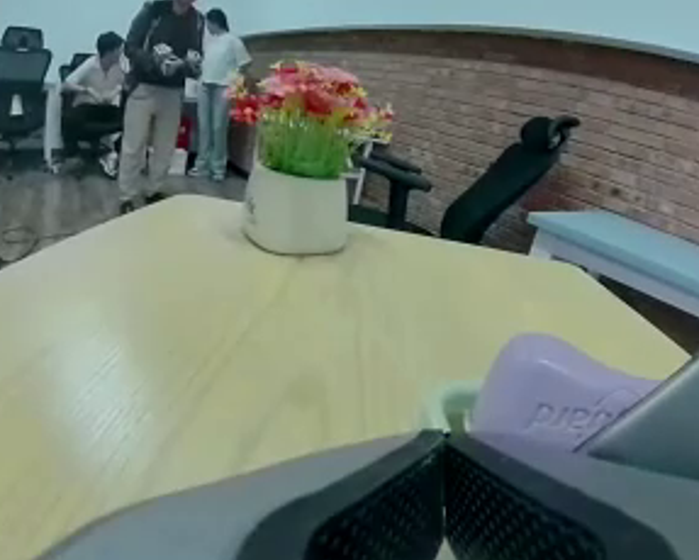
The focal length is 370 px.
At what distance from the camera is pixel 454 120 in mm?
1765

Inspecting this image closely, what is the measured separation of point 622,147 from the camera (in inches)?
44.85

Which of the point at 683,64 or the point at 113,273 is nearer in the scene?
the point at 113,273

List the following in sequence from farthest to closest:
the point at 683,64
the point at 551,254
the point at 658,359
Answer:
the point at 683,64
the point at 551,254
the point at 658,359

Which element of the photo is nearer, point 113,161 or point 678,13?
point 678,13

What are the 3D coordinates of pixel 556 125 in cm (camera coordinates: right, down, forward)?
(69.7, -53.9, 106.1)

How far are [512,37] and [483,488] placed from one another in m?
1.94

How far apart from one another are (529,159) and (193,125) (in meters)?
3.54

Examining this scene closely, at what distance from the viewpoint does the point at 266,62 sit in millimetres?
3251

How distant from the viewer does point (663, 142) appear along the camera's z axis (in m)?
1.00

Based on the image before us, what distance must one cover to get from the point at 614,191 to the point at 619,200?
0.05 meters

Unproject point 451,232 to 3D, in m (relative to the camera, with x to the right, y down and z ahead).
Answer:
(0.405, -0.191, 1.417)

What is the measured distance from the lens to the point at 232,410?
7.04 inches

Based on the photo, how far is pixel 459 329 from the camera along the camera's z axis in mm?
279

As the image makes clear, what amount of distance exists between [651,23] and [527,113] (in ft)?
2.19

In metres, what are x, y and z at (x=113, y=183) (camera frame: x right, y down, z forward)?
(-1.949, -0.736, 2.820)

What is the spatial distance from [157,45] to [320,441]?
2536 millimetres

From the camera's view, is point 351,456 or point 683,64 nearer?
point 351,456

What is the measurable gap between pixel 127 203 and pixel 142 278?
2.63 metres

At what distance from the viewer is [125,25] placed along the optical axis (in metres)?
3.02

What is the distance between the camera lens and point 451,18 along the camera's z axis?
154.8 centimetres

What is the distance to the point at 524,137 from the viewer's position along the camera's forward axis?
1314 millimetres

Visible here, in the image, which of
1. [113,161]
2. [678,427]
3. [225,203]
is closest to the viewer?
[678,427]
